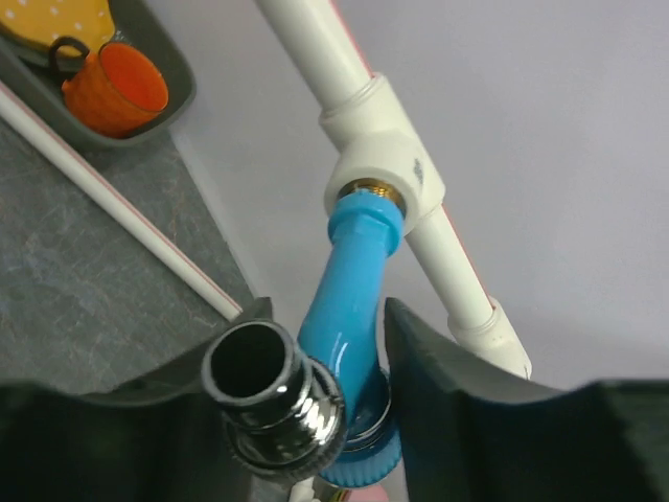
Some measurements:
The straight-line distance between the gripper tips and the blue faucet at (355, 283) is 1.2 in.
